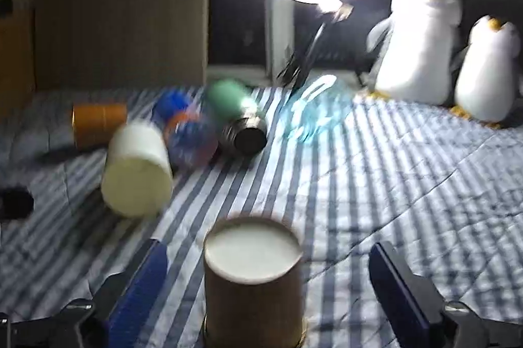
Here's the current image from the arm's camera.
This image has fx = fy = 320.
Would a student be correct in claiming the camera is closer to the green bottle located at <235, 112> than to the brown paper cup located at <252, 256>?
No.

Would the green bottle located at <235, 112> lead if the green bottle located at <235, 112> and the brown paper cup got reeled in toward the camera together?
No.

